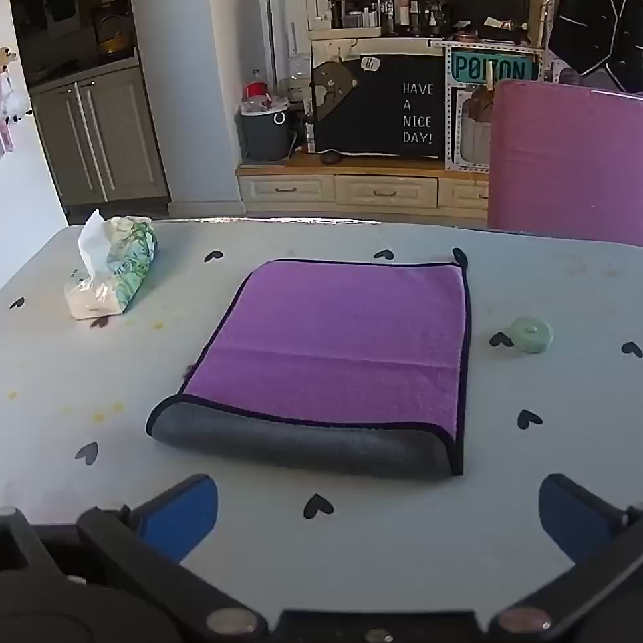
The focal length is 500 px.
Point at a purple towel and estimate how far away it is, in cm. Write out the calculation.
Position in the image: (329, 363)
Edges: (201, 357), (464, 371)
Size in pixels = sqrt((464 - 201)^2 + (371 - 357)^2) = 263 px
Physical size: about 28.9 cm
Distance = focal length * physical size / size in pixels = 500 * 28.9 / 263 = 54.9 cm
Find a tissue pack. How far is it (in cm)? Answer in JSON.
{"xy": [117, 248], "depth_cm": 62.0}
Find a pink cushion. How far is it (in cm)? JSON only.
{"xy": [581, 164], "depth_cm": 170.7}
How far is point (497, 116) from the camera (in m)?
1.69
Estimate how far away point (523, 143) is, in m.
1.70
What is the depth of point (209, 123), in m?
2.08
